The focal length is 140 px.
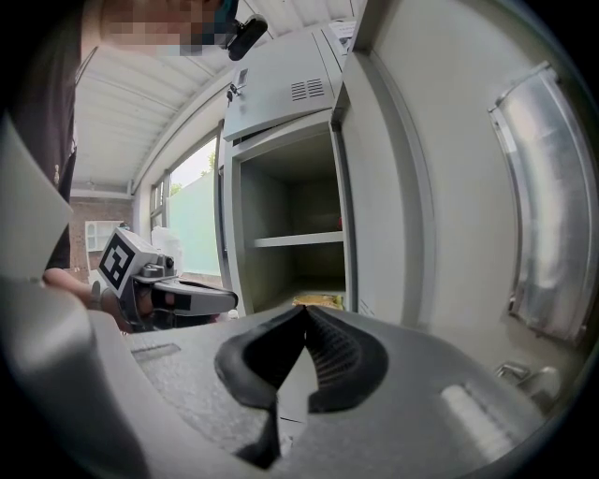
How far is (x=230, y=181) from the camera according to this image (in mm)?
310

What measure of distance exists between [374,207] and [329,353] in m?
0.12

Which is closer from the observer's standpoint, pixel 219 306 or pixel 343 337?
pixel 343 337

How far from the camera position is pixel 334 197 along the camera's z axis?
612mm

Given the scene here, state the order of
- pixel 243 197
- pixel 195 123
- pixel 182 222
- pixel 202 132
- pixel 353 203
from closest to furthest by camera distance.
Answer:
1. pixel 353 203
2. pixel 243 197
3. pixel 195 123
4. pixel 202 132
5. pixel 182 222

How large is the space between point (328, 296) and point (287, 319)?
1.254 ft

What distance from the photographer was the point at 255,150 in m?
0.29

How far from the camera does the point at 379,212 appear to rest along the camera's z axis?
119 mm

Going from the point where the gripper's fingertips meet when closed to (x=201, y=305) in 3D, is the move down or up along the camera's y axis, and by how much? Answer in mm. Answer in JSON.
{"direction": "down", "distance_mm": 32}

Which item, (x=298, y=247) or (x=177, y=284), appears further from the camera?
(x=298, y=247)

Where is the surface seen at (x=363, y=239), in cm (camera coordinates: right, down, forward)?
(8.8, 0.5, 19.0)

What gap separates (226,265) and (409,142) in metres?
1.51

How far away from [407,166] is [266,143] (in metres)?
0.29

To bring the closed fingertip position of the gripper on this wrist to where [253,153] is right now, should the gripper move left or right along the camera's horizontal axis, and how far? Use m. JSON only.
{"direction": "left", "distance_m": 0.108}

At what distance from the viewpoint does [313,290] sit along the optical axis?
20.50 inches

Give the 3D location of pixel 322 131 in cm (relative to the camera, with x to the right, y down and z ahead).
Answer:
(4.2, -21.1, 24.6)

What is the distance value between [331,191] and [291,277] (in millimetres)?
440

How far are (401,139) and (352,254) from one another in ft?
0.57

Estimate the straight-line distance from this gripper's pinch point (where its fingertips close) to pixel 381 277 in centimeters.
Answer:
8.6

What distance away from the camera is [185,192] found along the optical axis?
1687mm

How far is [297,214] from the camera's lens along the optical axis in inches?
26.88

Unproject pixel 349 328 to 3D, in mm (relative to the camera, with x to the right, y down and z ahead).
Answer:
(25, 49, 64)

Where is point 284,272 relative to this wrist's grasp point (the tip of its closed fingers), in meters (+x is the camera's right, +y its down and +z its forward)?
(-0.064, 0.105, 0.492)

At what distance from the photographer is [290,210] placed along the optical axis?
67.5 centimetres

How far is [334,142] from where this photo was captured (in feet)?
0.71

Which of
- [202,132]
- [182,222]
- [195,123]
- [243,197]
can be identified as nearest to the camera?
[243,197]

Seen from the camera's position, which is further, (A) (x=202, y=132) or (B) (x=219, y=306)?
(A) (x=202, y=132)
